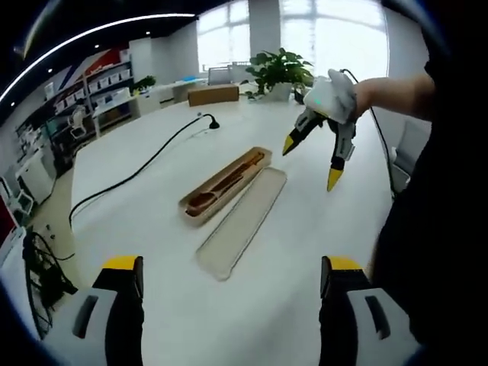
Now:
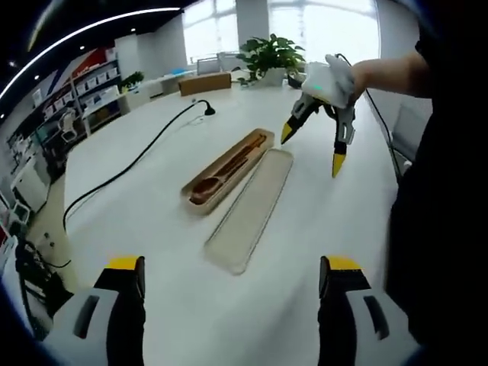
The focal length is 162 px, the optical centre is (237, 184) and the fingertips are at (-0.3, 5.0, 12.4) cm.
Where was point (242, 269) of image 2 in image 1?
[227, 276]
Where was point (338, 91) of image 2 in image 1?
[339, 106]
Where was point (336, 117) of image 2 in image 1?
[337, 131]
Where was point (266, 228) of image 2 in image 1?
[253, 240]
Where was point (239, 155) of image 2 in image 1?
[236, 171]
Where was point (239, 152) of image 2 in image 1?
[236, 168]
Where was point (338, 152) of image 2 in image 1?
[335, 167]
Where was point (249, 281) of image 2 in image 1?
[235, 287]
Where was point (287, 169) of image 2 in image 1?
[279, 188]
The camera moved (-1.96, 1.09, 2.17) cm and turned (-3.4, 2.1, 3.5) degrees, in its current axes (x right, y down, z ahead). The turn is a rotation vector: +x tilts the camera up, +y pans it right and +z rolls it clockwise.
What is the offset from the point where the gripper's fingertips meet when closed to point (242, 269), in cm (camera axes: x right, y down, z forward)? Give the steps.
Same point in image 1: (227, 276)
Lens distortion: too large to triangulate
Estimated depth ~ 16.7 cm
Right of the camera ~ 0.6 cm
Down from the camera ~ 9.8 cm
Offset = (right, down, depth) - fingertips = (0.6, 9.8, 16.7) - (-0.3, 5.0, 12.4) = (0.9, 4.8, 4.3) cm
Between the fingers? no
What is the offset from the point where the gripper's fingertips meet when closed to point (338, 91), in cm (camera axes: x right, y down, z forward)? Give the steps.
Same point in image 1: (339, 106)
Lens distortion: too large to triangulate
Estimated depth ~ 16.1 cm
Right of the camera ~ 13.8 cm
Down from the camera ~ -12.7 cm
Offset = (right, down, depth) - fingertips = (13.8, -12.7, 16.1) - (-0.3, 5.0, 12.4) = (14.1, -17.7, 3.7) cm
Between the fingers? no
